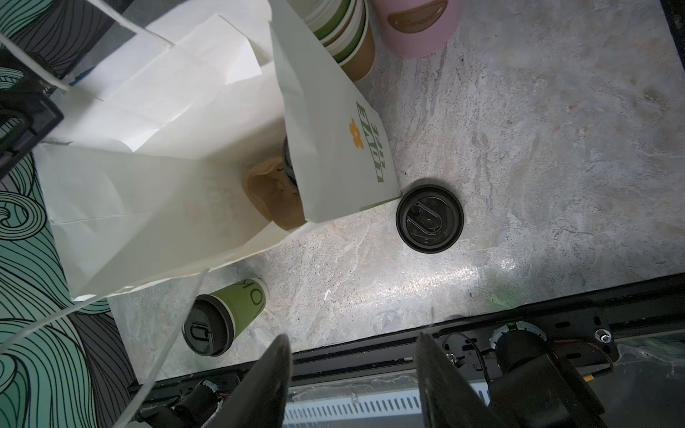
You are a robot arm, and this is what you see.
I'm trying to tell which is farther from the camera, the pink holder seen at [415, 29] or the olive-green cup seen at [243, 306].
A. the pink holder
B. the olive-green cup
B
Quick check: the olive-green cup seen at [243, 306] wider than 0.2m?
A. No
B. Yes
A
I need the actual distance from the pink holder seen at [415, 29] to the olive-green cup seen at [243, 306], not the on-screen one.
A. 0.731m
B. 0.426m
B
